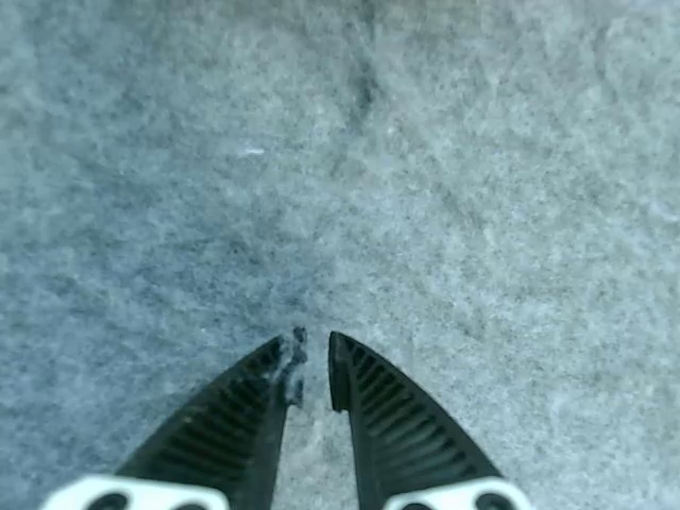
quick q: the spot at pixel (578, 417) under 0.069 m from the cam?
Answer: no
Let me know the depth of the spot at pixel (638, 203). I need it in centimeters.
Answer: about 14.9 cm
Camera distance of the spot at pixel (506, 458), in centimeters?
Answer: about 13.7 cm
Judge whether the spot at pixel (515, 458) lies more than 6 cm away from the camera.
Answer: yes
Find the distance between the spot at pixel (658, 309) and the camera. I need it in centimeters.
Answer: about 14.8 cm
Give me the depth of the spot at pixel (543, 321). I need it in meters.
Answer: about 0.142 m
